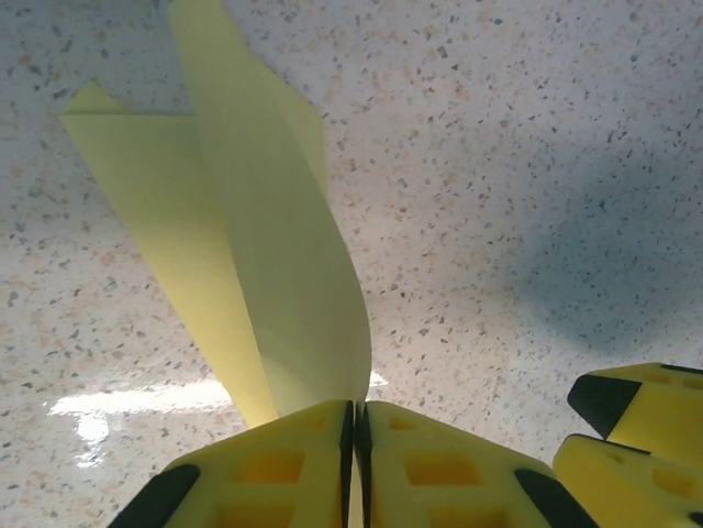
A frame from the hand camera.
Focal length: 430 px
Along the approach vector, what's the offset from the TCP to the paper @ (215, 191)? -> Close to 72 mm.
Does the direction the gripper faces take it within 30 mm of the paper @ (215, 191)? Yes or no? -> No
